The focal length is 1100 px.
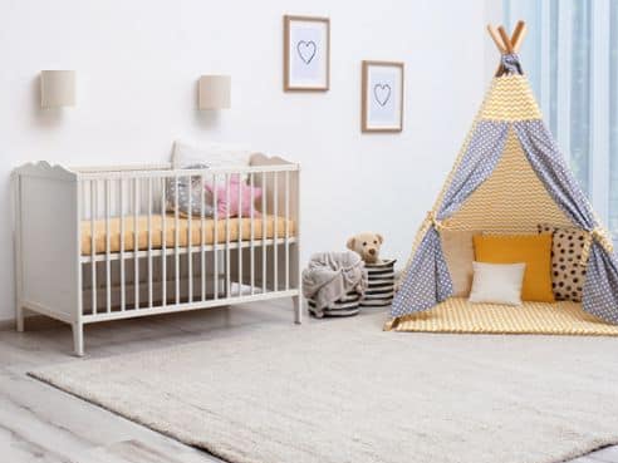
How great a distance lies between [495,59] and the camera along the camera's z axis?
6.31 metres

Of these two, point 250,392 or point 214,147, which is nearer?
point 250,392

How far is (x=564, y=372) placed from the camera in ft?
13.0

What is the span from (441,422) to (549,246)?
2002mm

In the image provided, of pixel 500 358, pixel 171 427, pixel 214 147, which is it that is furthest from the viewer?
pixel 214 147

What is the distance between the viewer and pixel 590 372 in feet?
13.0

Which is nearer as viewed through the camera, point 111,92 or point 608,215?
point 111,92

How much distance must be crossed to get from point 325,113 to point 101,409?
8.54ft

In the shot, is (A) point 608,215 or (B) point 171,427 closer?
(B) point 171,427

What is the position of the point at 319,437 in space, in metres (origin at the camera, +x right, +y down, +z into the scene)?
(0.03, 0.58, 3.15)

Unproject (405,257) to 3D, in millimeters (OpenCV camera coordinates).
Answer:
(529, 144, 6171)

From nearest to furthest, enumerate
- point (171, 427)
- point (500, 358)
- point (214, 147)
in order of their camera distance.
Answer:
1. point (171, 427)
2. point (500, 358)
3. point (214, 147)

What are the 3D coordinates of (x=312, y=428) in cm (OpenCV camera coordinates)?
(1, 57, 323)

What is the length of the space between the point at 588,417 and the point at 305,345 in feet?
4.24

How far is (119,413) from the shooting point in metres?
3.37

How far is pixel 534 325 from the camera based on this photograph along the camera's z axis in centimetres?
464

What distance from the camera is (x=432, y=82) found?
20.3 feet

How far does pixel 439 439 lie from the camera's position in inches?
124

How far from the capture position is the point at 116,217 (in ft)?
15.1

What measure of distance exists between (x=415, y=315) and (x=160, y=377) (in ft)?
4.56

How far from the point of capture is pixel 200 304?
4578 mm

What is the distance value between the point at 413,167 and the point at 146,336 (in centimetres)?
215

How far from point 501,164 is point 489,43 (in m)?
1.46
